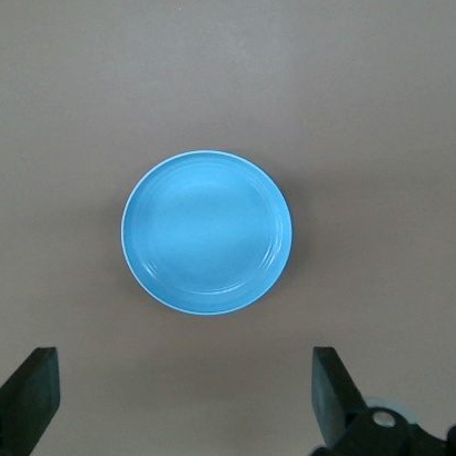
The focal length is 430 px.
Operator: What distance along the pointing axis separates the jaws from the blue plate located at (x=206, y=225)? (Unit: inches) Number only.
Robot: 13.8
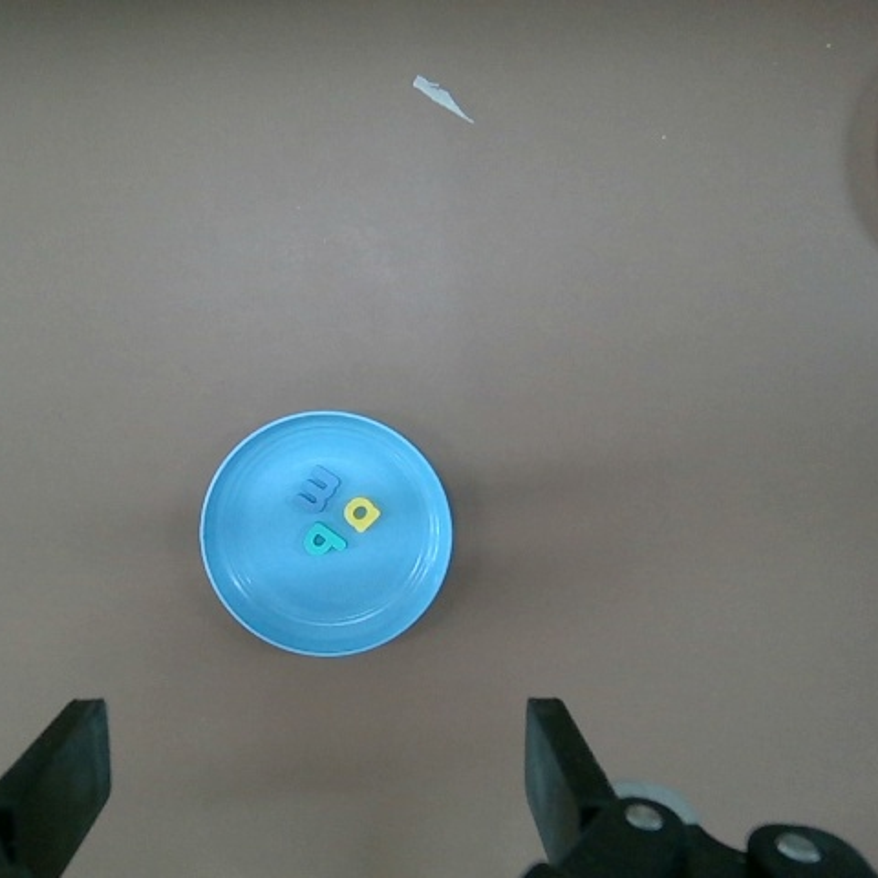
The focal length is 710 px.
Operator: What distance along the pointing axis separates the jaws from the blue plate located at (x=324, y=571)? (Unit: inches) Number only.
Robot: 16.0
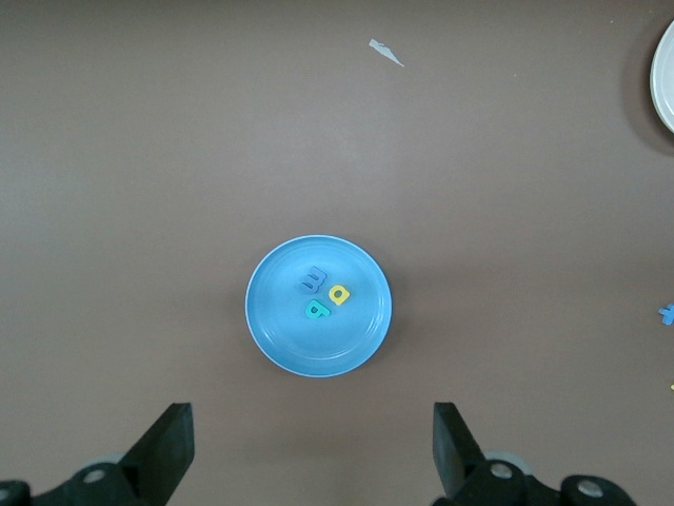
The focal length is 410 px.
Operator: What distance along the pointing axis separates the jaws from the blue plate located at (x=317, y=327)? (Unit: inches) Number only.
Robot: 15.9
